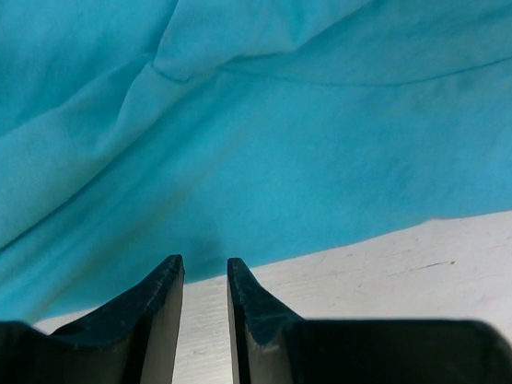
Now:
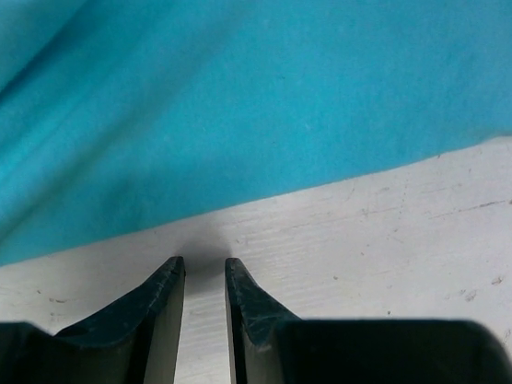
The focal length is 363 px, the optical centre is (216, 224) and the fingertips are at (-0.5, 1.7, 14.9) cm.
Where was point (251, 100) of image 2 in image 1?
[244, 197]
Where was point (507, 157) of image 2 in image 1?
[445, 230]
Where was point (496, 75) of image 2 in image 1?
[426, 178]
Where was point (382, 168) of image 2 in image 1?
[345, 244]
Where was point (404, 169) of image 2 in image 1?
[363, 243]
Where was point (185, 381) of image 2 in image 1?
out of view
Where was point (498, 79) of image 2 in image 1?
[428, 181]
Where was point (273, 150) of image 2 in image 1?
[260, 232]
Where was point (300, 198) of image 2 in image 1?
[282, 265]
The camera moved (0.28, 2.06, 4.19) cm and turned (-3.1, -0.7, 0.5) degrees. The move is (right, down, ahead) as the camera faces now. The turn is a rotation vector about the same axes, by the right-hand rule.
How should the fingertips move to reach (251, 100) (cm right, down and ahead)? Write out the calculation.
Match in image 1: (244, 197)
Lens distortion: small
With the camera's turn undone = (244, 197) rotated by (3.1, 0.7, -0.5) degrees = (248, 177)
Disparity in y = 177 − 100 = 77 px
Pixels from centre = 177 − 224 = -47 px
Depth = (focal length × move down − pixels from centre × move ahead) ÷ disparity = (363 × 2.06 − (-47) × 4.19) ÷ 77 = (747.78 − (-196.93)) ÷ 77 = 944.71 ÷ 77 = 12.3 cm
Right of the camera = (x − centre x) × depth ÷ focal length = (251 − 216) × 12.3 ÷ 363 = 1.2 cm
Down from the camera = (y − centre y) × depth ÷ focal length = (100 − 224) × 12.3 ÷ 363 = -4.2 cm
Offset = (right, down, depth) − fingertips = (1.2, -4.2, 12.3) − (-0.5, 1.7, 14.9) = (1.7, -5.9, -2.6) cm
Between the fingers? no
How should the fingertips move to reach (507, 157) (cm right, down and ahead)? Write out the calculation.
Match in image 1: (445, 230)
Lens distortion: small
With the camera's turn undone = (445, 230) rotated by (3.1, 0.7, -0.5) degrees = (451, 208)
Disparity in x = 451 − 507 = -56 px
Pixels from centre = 451 − 216 = 235 px
Depth = (focal length × move right − pixels from centre × move ahead) ÷ disparity = (363 × 0.28 − 235 × 4.19) ÷ (-56) = (101.64 − 984.65) ÷ (-56) = -883.01 ÷ (-56) = 15.8 cm
Right of the camera ≈ 12.9 cm
Down from the camera ≈ -3.0 cm
Offset = (right, down, depth) − fingertips = (12.9, -3.0, 15.8) − (-0.5, 1.7, 14.9) = (13.4, -4.7, 0.9) cm
Between the fingers? no
